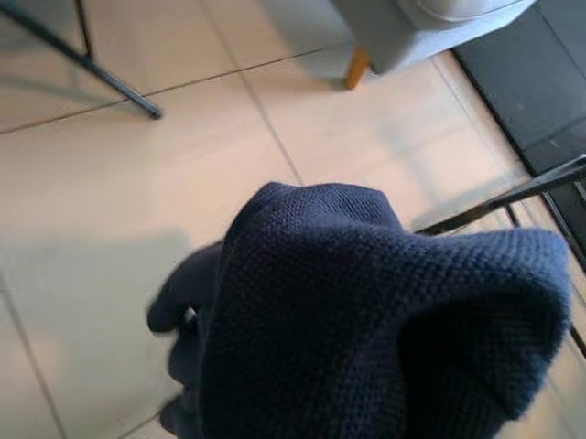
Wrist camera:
1. Report the depth value at the navy knit garment at x=366, y=312. [cm] Leave out the unit.
6.6
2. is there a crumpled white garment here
no
